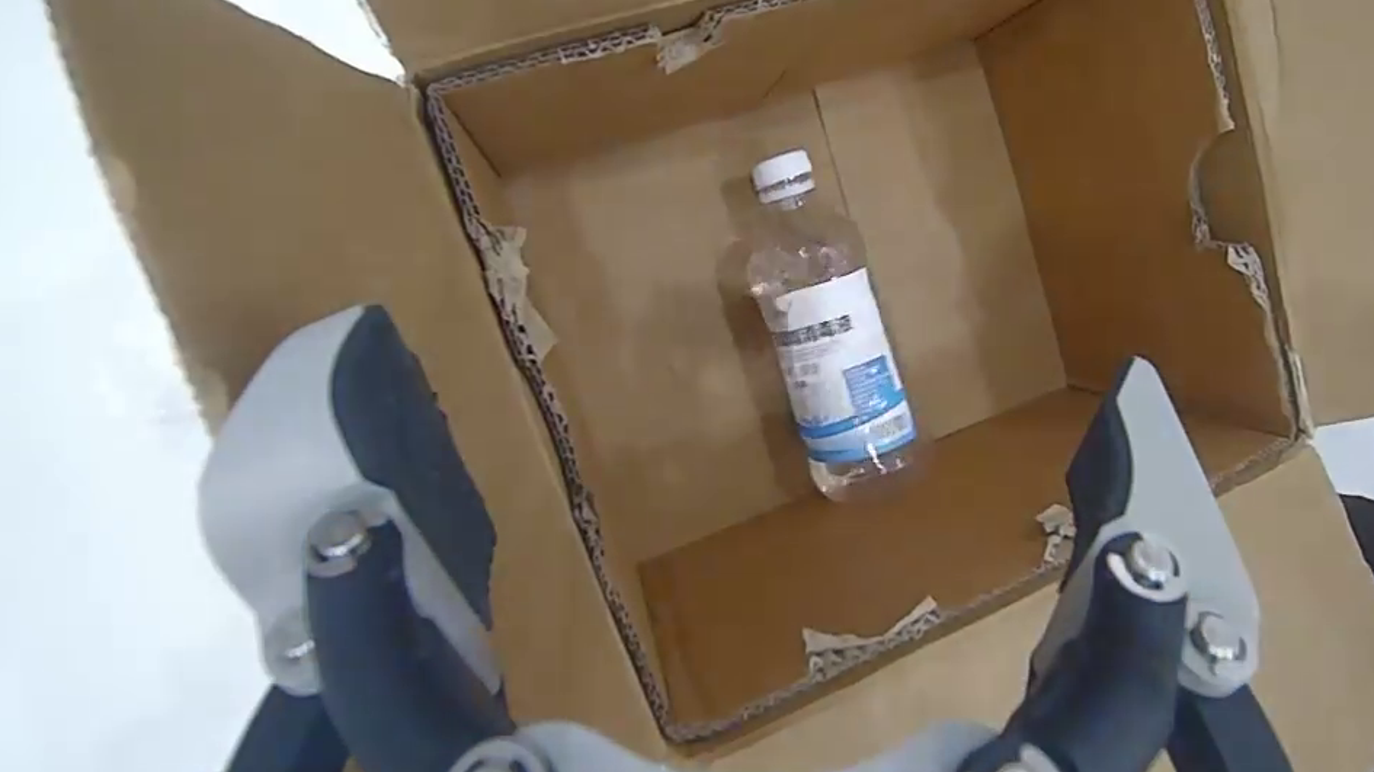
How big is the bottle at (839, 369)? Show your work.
Actual size ~ 17.7 cm
Endpoints: (770, 158), (878, 487)
Size in the image = sqrt((878 - 770)**2 + (487 - 158)**2) = 346 px
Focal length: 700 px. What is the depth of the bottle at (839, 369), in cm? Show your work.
Depth = focal length * actual size / size in the image = 700 * 17.7 / 346 = 35.8 cm
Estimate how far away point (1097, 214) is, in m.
0.37
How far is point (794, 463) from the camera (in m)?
0.40
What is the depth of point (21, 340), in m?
0.30
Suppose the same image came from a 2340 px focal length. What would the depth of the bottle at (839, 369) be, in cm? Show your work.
Depth = focal length * actual size / size in the image = 2340 * 17.7 / 346 = 119.7 cm
